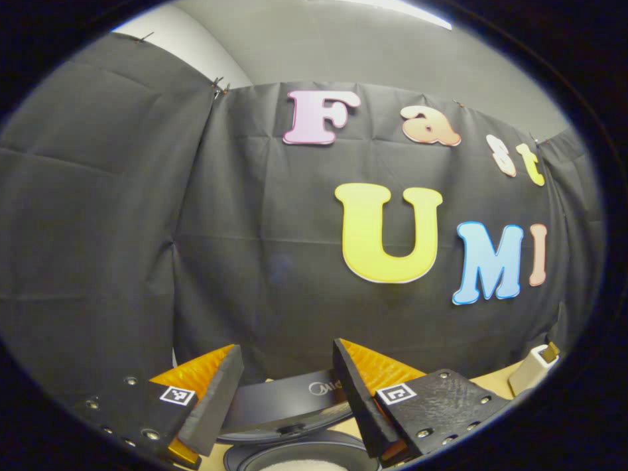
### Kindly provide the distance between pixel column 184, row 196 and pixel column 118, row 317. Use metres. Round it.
The estimated distance from pixel column 118, row 317 to pixel column 184, row 196 is 0.56 m.

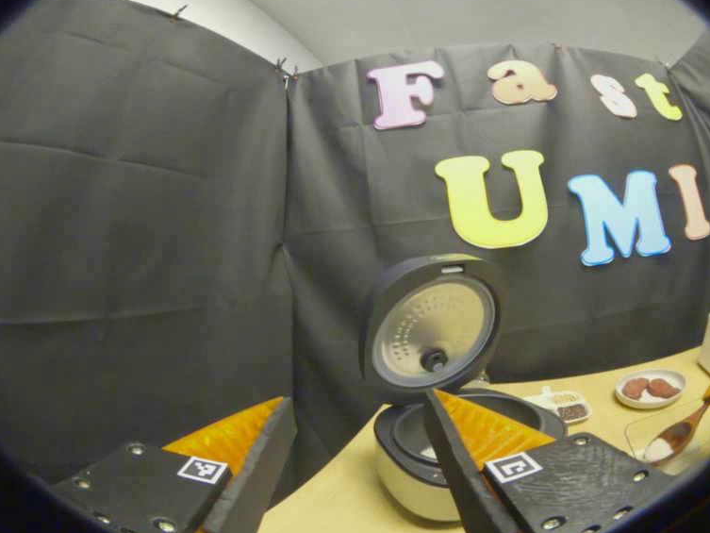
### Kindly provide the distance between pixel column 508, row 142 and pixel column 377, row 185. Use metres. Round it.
The estimated distance from pixel column 377, row 185 to pixel column 508, row 142 is 0.48 m.

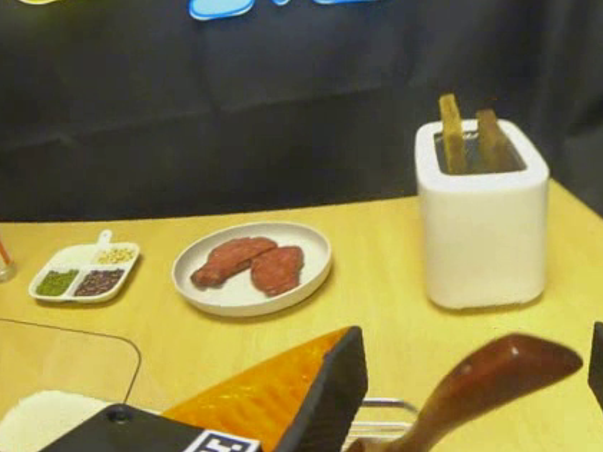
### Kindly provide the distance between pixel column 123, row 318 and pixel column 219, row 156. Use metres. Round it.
The estimated distance from pixel column 219, row 156 to pixel column 123, row 318 is 0.40 m.

